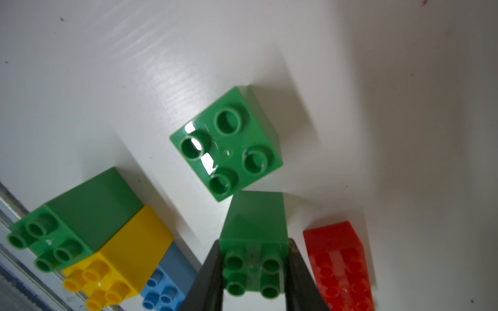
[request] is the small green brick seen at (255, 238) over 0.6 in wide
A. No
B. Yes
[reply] B
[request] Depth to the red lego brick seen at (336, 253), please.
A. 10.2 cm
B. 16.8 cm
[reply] A
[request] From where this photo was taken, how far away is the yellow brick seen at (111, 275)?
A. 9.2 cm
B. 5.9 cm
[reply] A
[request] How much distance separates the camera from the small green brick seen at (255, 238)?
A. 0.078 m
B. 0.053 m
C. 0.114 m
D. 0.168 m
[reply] A
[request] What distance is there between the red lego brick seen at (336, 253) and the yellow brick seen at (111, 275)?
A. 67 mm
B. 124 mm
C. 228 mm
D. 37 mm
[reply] B
